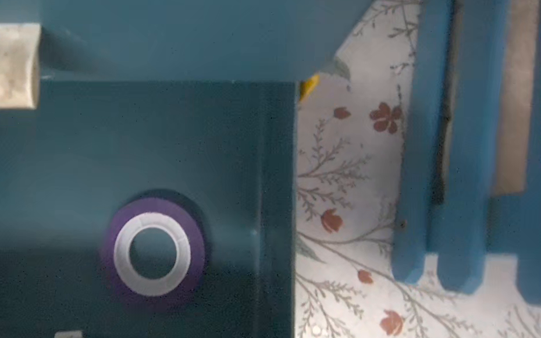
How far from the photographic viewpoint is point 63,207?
0.196 meters

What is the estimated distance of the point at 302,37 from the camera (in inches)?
4.60

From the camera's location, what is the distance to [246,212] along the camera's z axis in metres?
0.214

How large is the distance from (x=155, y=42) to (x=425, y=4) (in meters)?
0.182

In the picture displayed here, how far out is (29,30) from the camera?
0.096m

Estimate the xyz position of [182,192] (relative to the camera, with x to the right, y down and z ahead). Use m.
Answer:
(-0.049, 0.012, 0.210)

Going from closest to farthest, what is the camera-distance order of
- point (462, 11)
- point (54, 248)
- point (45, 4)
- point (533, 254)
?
point (45, 4) < point (533, 254) < point (54, 248) < point (462, 11)

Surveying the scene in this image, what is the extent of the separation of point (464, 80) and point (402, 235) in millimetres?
71

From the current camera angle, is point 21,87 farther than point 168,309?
No

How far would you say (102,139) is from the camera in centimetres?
20.6

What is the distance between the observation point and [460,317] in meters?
0.228

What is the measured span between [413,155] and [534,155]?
0.250 feet

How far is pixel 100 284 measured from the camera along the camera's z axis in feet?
0.635

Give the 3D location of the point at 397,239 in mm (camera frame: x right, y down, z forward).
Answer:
(60, 34, 223)

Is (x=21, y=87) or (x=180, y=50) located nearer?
(x=21, y=87)

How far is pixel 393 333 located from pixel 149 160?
0.501 ft

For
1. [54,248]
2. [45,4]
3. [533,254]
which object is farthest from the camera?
[54,248]

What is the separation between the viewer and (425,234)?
0.207 m

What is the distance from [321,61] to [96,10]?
0.226ft

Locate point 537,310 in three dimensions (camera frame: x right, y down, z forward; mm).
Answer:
(127, 68, 237)

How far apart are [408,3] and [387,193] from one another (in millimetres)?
102

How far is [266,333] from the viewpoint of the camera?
0.194 metres

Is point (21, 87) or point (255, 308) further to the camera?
point (255, 308)
